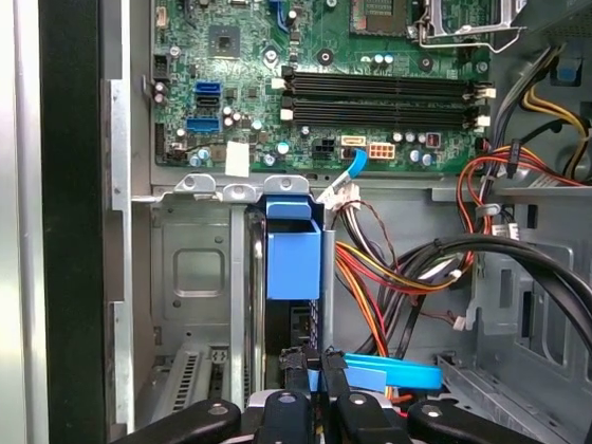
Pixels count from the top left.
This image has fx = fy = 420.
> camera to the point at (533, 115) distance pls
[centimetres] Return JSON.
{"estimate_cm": 33.1}
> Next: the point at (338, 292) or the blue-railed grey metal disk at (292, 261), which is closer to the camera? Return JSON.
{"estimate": "blue-railed grey metal disk at (292, 261)"}
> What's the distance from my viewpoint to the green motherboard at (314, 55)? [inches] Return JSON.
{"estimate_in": 11.6}
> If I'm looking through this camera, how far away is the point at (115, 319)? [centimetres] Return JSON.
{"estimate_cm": 14.3}
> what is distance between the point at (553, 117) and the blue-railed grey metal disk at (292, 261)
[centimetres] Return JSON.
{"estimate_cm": 28.4}
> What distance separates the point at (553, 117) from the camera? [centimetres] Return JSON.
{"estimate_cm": 33.3}
